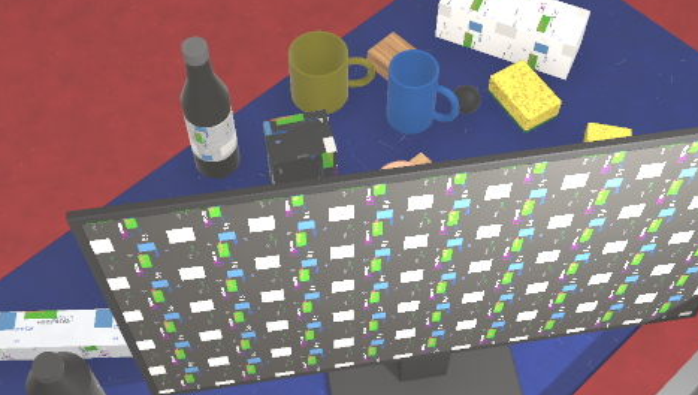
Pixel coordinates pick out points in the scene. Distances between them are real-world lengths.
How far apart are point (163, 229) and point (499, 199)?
0.886 ft

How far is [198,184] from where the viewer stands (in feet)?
4.222

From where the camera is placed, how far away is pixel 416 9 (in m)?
1.451

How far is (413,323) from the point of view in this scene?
972 millimetres

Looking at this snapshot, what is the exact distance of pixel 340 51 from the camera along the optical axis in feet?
4.367

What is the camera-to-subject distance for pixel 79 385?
1016 mm

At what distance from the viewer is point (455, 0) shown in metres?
1.363

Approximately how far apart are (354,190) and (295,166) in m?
0.437

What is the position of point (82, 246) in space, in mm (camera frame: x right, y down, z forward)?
(-206, 38, 750)

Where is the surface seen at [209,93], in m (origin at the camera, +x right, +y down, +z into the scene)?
(-0.166, -0.124, 1.159)

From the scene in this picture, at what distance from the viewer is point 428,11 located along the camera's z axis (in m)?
1.449

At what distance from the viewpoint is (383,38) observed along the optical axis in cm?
142.2

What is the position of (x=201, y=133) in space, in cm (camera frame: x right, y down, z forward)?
(-18.4, -7.9, 120.7)

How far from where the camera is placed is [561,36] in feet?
4.355

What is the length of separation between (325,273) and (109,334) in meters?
0.395
